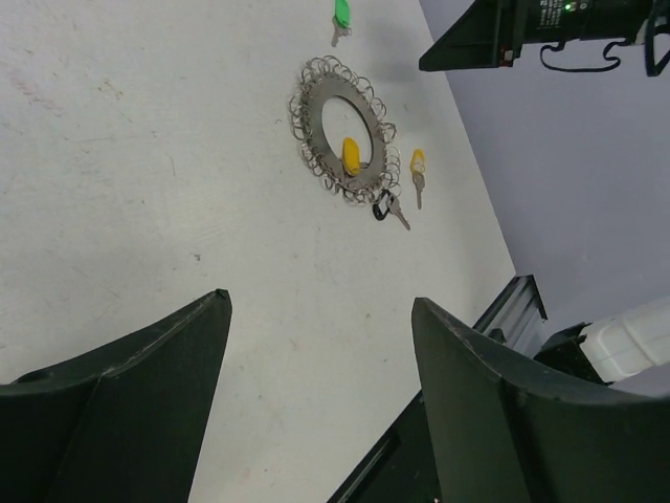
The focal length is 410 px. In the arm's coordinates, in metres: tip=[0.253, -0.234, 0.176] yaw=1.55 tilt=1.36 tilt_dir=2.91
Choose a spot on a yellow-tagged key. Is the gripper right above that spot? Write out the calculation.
Yellow-tagged key: at (350, 147)
Spot straight below the gripper: (142, 349)
Gap right in the picture ≈ 0.177 m
Gap up in the picture ≈ 0.241 m
Picture right, in the arm's axes = (cos(yaw), sin(yaw)) = (cos(1.55), sin(1.55)) = (0.021, 1.000)
Picture up, in the arm's axes = (-sin(yaw), cos(yaw)) = (-1.000, 0.021)
Move = gap right · picture right + gap up · picture up = 0.177 · (0.021, 1.000) + 0.241 · (-1.000, 0.021) = (-0.237, 0.182) m
New position = tip + move = (0.253, -0.234) + (-0.237, 0.182) = (0.016, -0.052) m
Length of the move = √((-0.237)² + 0.182²) = 0.299 m
Lined up (within 0.02 m)? 0.299 ≥ 0.02, so no
